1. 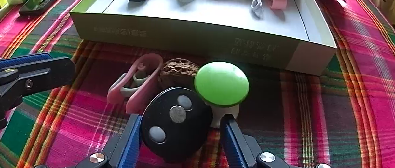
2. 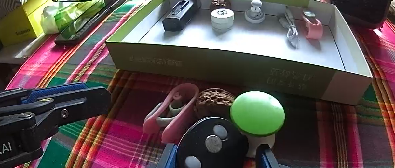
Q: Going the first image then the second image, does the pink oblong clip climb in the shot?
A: no
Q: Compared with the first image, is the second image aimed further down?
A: no
